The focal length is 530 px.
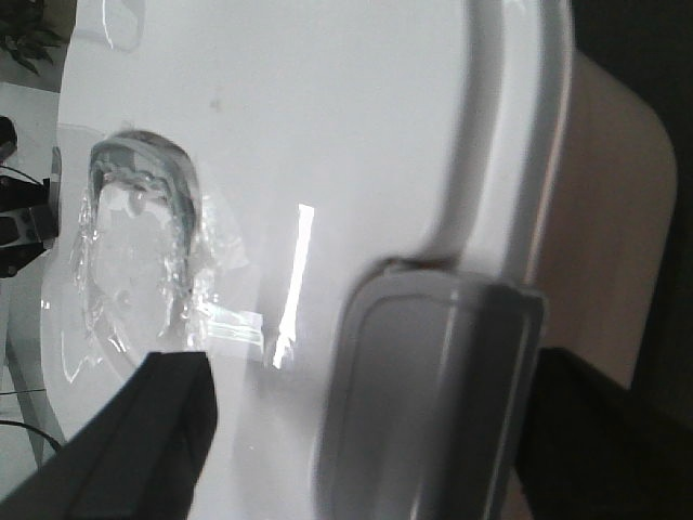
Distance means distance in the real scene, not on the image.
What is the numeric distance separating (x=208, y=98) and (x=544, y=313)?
11.9 cm

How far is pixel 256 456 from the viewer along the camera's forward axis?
134 millimetres

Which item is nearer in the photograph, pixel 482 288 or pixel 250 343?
pixel 482 288

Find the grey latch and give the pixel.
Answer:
(433, 390)

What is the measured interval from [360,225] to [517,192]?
31 millimetres

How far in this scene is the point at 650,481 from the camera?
0.07 meters

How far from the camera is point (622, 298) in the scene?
0.448ft

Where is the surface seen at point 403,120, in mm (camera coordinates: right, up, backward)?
(10, 21, -94)

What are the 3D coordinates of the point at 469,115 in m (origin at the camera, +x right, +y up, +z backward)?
(0.019, 0.020, -0.085)

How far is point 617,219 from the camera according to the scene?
0.12m

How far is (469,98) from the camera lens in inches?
3.33

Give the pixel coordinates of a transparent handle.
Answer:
(140, 216)

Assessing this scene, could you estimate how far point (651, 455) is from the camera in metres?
0.07

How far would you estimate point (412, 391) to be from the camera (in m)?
0.08

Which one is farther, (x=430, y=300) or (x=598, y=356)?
(x=598, y=356)

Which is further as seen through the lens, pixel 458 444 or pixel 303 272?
pixel 303 272

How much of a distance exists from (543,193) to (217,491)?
121 millimetres

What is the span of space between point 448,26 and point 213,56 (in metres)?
0.09

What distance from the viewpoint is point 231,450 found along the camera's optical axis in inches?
5.71
